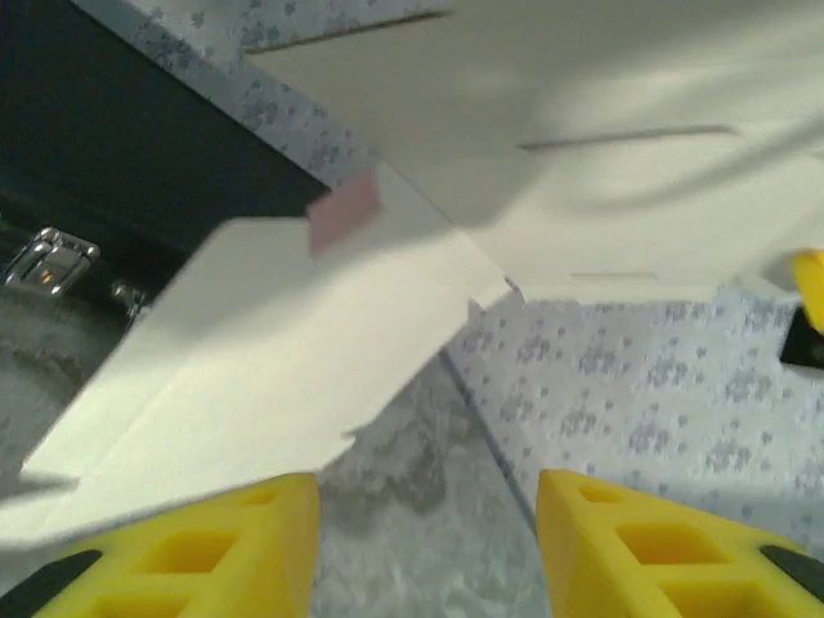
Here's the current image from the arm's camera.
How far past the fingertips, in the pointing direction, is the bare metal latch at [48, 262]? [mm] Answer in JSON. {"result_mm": 151}
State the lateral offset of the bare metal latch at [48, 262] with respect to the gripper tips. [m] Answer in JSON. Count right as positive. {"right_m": -0.177}
